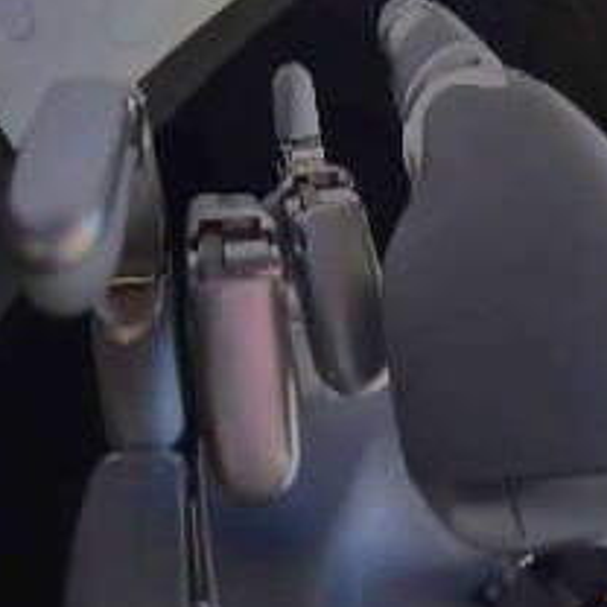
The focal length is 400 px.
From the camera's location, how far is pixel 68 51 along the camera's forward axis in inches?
5.70

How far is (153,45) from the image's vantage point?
0.193 meters

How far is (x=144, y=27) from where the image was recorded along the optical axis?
0.580 ft

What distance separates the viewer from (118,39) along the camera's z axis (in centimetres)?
16.7

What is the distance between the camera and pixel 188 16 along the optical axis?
20.1 centimetres

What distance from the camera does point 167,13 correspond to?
0.183 meters
